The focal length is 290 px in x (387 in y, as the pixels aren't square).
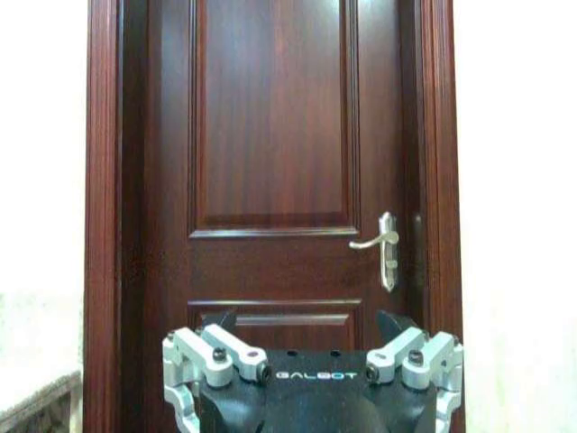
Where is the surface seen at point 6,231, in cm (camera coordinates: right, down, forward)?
(-67.0, 2.4, 67.8)

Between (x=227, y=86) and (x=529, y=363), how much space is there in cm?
85.7

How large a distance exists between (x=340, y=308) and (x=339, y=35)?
53.5 cm

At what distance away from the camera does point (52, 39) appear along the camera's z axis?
703 millimetres

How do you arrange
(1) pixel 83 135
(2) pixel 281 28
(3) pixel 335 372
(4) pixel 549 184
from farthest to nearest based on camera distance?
(2) pixel 281 28 > (1) pixel 83 135 > (4) pixel 549 184 > (3) pixel 335 372

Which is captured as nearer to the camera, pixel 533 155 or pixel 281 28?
pixel 533 155

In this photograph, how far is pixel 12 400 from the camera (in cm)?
50.2

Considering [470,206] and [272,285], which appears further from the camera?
[272,285]

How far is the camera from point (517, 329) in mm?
626

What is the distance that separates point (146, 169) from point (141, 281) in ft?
0.717

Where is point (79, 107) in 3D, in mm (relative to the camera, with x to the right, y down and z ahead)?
(-510, -197, 692)

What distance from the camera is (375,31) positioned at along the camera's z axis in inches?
30.35

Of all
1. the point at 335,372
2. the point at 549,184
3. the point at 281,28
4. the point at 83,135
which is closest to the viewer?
the point at 335,372

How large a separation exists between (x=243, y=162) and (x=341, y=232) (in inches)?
11.31

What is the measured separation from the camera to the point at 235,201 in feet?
2.503

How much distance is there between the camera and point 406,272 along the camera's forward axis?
722mm

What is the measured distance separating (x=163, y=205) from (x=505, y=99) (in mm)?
841

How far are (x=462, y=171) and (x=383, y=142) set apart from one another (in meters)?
0.191

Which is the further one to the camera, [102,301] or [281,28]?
[281,28]

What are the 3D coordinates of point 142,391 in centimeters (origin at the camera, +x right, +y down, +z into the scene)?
(-38.1, 32.8, 73.2)

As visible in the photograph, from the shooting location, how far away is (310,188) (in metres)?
0.759

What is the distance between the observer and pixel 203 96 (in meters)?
0.780

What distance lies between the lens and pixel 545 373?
2.033 ft
